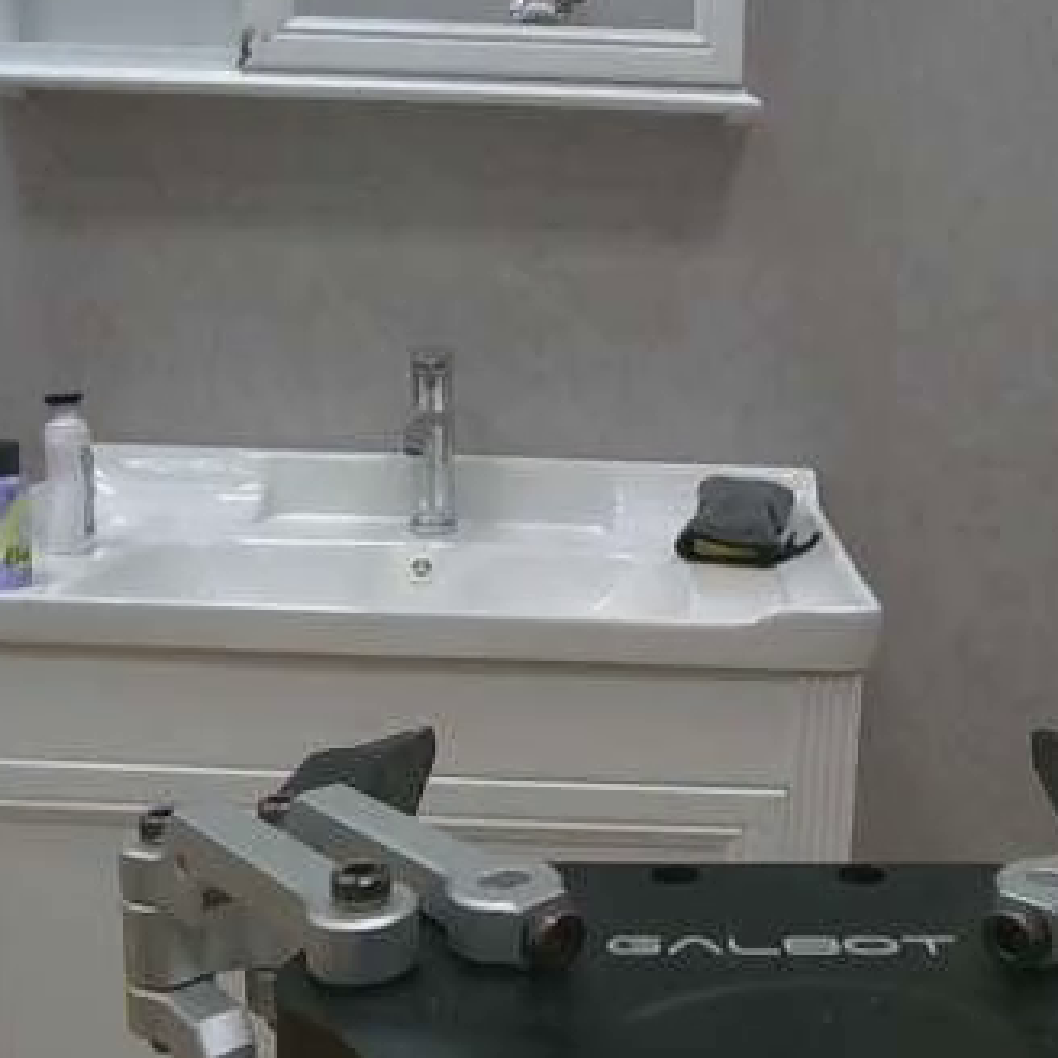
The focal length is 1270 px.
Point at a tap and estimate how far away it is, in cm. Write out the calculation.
Pixel: (427, 437)
Edges: (425, 349), (430, 533)
Size in pixels = sqrt((430 - 425)^2 + (533 - 349)^2) = 184 px
Physical size ≈ 19.2 cm
Distance from the camera = focal length * physical size / size in pixels = 1270 * 19.2 / 184 = 132.5 cm
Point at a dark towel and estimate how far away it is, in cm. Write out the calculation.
Pixel: (743, 527)
Edges: (694, 517), (819, 530)
Size in pixels = sqrt((819 - 694)^2 + (530 - 517)^2) = 126 px
Physical size ≈ 12.2 cm
Distance from the camera = focal length * physical size / size in pixels = 1270 * 12.2 / 126 = 123.0 cm
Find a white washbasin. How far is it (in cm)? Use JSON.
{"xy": [233, 549], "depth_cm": 124.5}
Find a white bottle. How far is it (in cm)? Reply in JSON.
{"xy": [69, 446], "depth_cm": 112.0}
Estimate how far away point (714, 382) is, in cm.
136.2
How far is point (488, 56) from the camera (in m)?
1.193
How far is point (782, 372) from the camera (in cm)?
136.1
